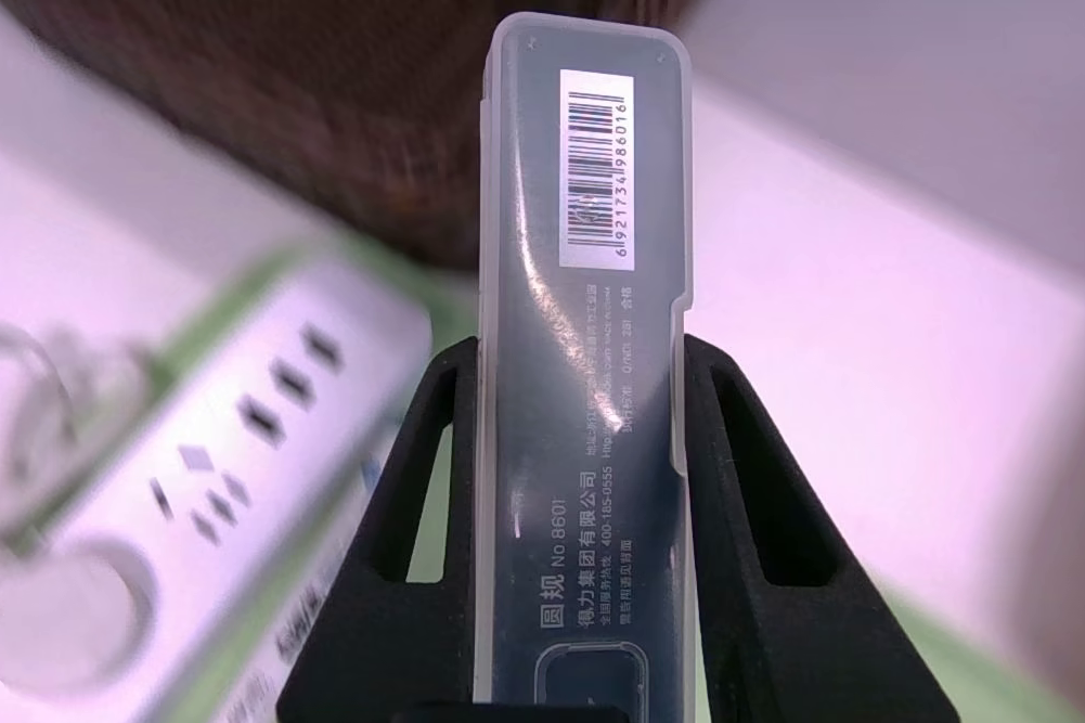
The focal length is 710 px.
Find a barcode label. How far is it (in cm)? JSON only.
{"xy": [596, 93], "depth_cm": 12.3}
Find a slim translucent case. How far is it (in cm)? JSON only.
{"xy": [586, 592], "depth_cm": 12.0}
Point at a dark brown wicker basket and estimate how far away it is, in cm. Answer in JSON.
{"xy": [384, 66], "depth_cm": 30.8}
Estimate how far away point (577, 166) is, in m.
0.12
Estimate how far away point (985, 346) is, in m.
0.28
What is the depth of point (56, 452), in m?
0.23
